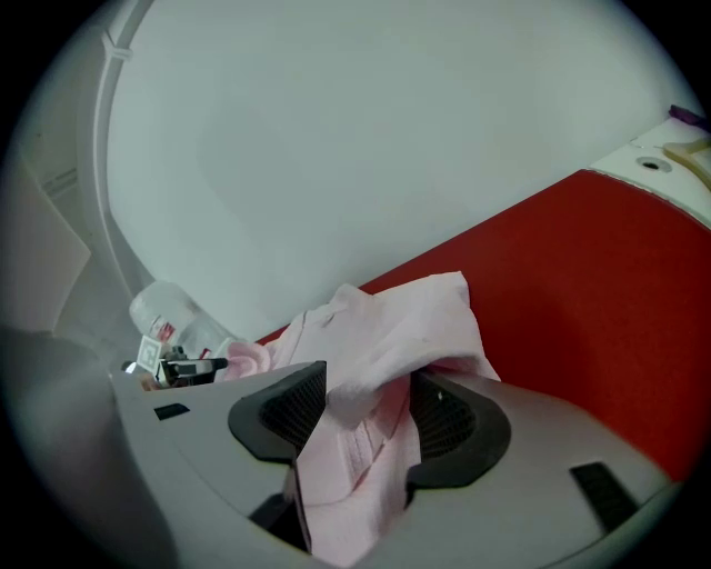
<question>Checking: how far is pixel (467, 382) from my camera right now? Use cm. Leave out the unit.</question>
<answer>6.8</answer>
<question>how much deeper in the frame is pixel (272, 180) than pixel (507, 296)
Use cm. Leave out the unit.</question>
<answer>11.4</answer>
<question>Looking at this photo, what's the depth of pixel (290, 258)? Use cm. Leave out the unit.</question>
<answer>34.3</answer>
